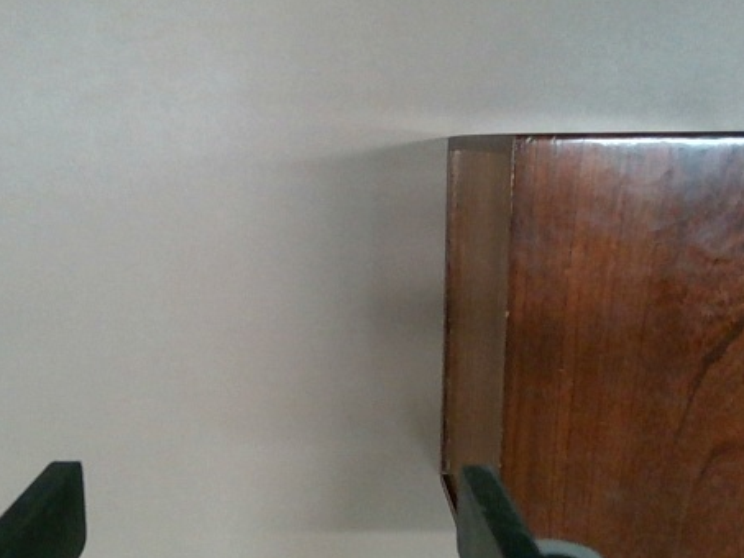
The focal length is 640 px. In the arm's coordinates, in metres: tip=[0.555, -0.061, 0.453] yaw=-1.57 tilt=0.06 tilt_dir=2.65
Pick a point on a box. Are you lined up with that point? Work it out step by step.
Box: at (667, 368)
Going straight down, the gripper lands at: (313, 255)
Error right in the picture ≈ 0.235 m
Error up in the picture ≈ -0.050 m
Picture right, in the arm's axes = (cos(yaw), sin(yaw)) = (cos(-1.57), sin(-1.57)) = (0.001, -1.000)
Picture up, in the arm's axes = (-sin(yaw), cos(yaw)) = (1.000, 0.001)
Move = error right * picture right + error up * picture up = 0.235 * (0.001, -1.000) + (-0.050) * (1.000, 0.001) = (-0.050, -0.235) m
New position = tip + move = (0.555, -0.061) + (-0.050, -0.235) = (0.505, -0.296) m
Length of the move = sqrt((-0.050)^2 + (-0.235)^2) = 0.240 m
Lined up (within 0.02 m)? 0.240 >= 0.02, so no
